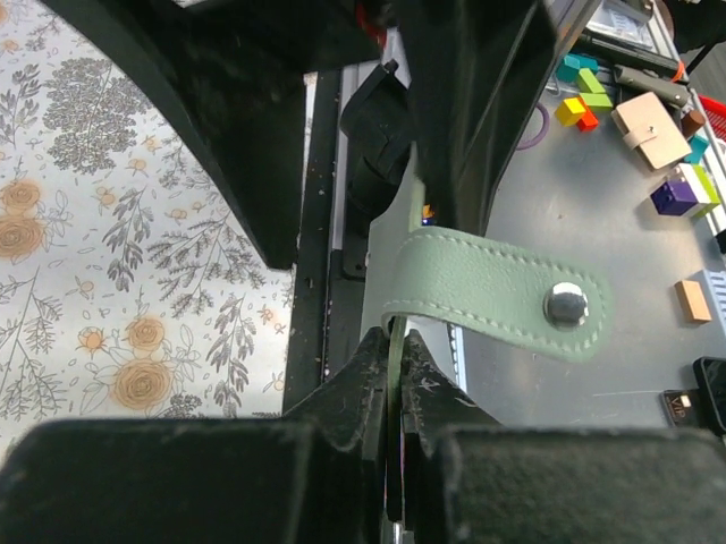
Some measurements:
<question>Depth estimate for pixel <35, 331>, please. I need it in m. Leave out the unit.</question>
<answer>0.394</answer>
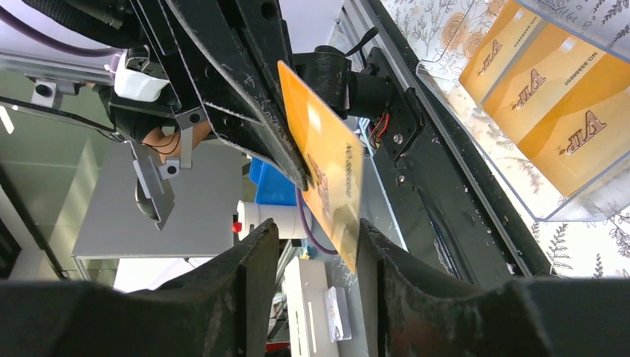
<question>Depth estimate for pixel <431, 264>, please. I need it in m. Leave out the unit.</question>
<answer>0.374</answer>
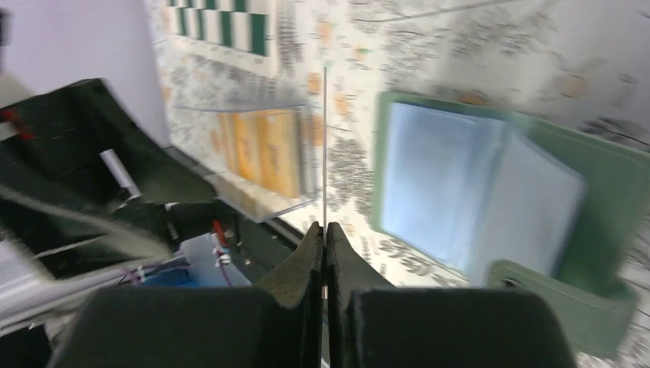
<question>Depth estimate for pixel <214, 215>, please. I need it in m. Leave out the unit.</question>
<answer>0.552</answer>
